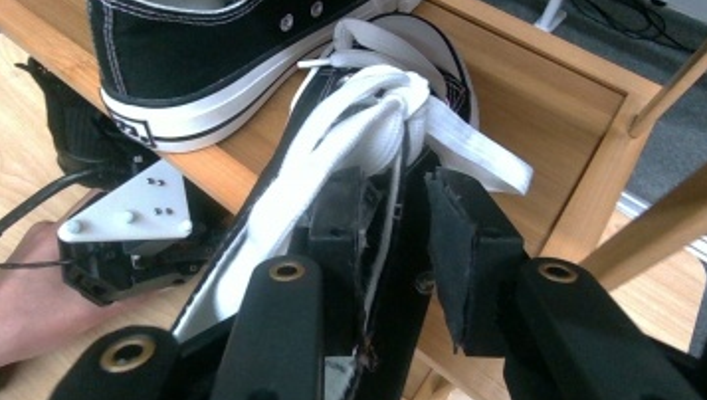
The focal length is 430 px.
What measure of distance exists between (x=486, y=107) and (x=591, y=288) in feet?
0.648

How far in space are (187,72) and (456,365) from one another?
16.3 cm

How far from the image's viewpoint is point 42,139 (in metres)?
0.442

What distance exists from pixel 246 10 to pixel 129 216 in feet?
0.422

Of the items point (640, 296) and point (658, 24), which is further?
point (658, 24)

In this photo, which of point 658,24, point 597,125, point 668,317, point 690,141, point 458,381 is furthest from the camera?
point 658,24

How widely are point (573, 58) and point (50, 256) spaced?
14.16 inches

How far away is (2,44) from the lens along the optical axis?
1.678 ft

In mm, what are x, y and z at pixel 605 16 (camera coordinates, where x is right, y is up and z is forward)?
(1002, 730, 1677)

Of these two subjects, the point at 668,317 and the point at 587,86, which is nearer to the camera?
the point at 587,86

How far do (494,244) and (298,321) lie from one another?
0.119ft

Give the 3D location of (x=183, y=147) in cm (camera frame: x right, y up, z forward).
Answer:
(-8.1, 2.5, 20.5)

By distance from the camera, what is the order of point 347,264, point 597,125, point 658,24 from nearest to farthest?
1. point 347,264
2. point 597,125
3. point 658,24

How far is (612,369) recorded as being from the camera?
52mm

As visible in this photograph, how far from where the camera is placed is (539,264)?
0.242ft

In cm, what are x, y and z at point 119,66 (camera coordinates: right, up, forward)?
(-9.4, 5.4, 17.1)

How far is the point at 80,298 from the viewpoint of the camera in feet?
0.952

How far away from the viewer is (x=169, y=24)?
0.166 meters

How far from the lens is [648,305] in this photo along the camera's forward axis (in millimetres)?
392

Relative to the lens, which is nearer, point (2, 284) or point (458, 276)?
point (458, 276)

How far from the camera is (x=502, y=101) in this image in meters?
0.252

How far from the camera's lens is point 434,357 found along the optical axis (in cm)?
16.9

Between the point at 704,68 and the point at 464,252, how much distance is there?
0.200 meters
